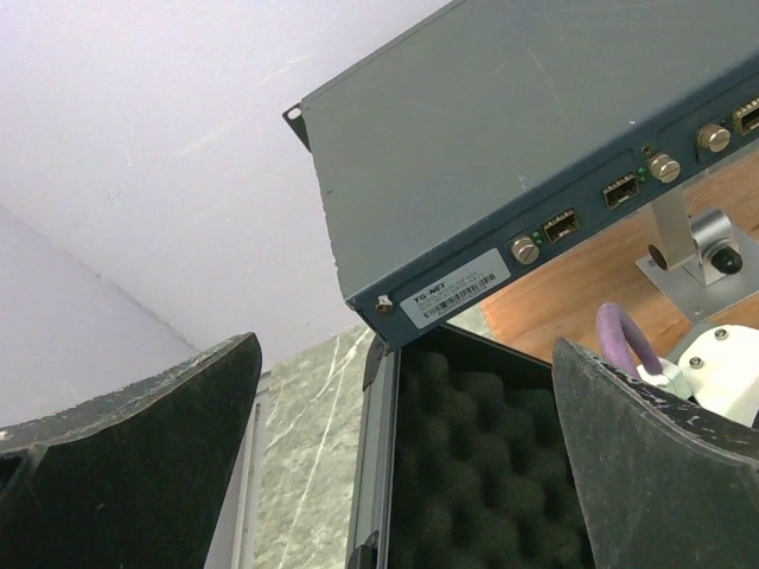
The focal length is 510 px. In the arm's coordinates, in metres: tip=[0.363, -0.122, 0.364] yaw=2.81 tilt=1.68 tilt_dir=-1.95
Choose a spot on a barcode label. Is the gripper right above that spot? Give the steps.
Barcode label: at (483, 273)
Going straight down, the gripper lands at: (438, 392)
Offset right in the picture: about 0.012 m
Offset up in the picture: about 0.077 m
Picture right, in the arm's axes = (cos(yaw), sin(yaw)) = (cos(2.81), sin(2.81)) = (-0.946, 0.326)
Picture up, in the arm's axes = (-sin(yaw), cos(yaw)) = (-0.326, -0.946)
Move = offset right * picture right + offset up * picture up = 0.012 * (-0.946, 0.326) + 0.077 * (-0.326, -0.946) = (-0.036, -0.069) m
Goal = tip + move = (0.363, -0.122) + (-0.036, -0.069) = (0.327, -0.191) m
Length of the move = sqrt((-0.036)^2 + (-0.069)^2) = 0.078 m
Lined up (within 0.02 m)? 0.078 >= 0.02, so no
